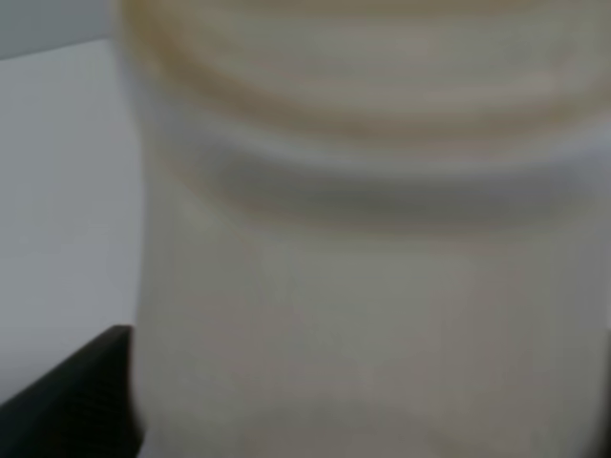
(1) Determine the additional camera distance of the spot at (26,194) over the spot at (25,337). Roughly is fine. Tell me briefly.
Solution: About 5 cm further away.
(2) need distance the spot at (50,308) to the spot at (71,255)
Roughly is fine. Tell me briefly.
Solution: ~2 cm
(3) Is the spot at (135,219) or the spot at (50,308) the nearer one? Tell me briefly.
Solution: I'd say the spot at (50,308).
(4) What is the true 3D distance from the spot at (38,280) to the spot at (26,194)? Roughly is fine. Tell me briefly.
Solution: Best guess: 4 cm.
(5) Distance between the spot at (25,337) and the spot at (105,301) please
Roughly is fine. Tell me briefly.
Solution: I'd say 2 cm.
(6) What's the distance to the spot at (71,255) from the camera position? Roughly is fine. Tell me briefly.
Solution: I'd say 17 cm.
